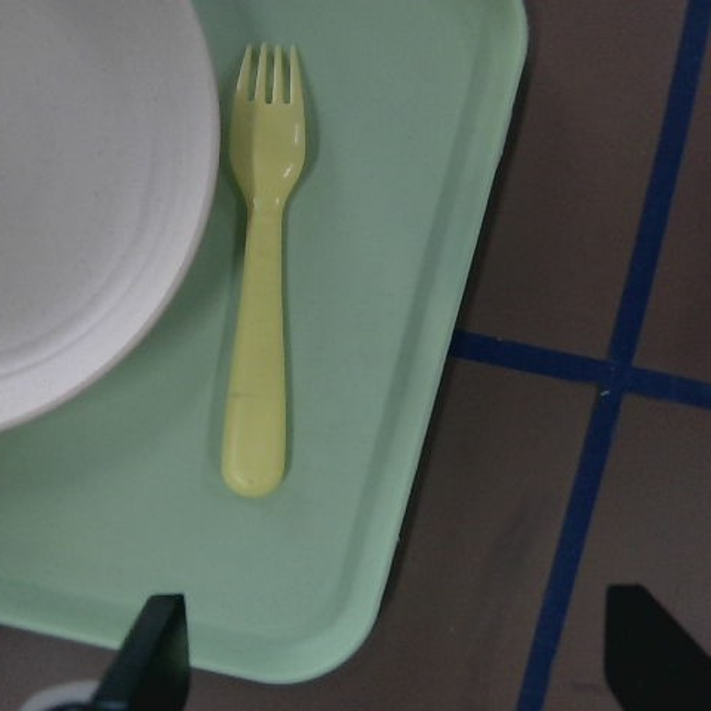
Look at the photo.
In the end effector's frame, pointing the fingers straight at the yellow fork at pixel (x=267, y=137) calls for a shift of 1.5 inches to the left and 4.9 inches up.
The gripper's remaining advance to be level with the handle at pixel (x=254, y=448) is 3.1 inches.
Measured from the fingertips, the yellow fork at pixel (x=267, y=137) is 6.2 inches away.
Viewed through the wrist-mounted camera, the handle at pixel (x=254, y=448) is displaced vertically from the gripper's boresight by 0.7 inches up.
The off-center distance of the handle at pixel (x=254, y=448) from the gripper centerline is 1.7 inches to the left.
